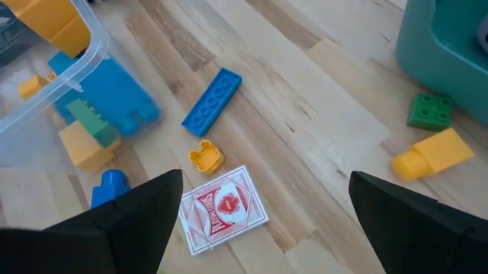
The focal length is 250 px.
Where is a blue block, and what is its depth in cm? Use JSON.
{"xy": [197, 122], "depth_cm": 32.2}
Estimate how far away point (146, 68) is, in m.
0.38
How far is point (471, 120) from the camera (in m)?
0.26
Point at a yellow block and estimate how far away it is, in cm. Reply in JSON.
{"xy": [443, 151], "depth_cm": 22.8}
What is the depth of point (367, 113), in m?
0.29
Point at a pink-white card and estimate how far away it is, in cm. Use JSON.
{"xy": [223, 211], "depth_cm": 26.9}
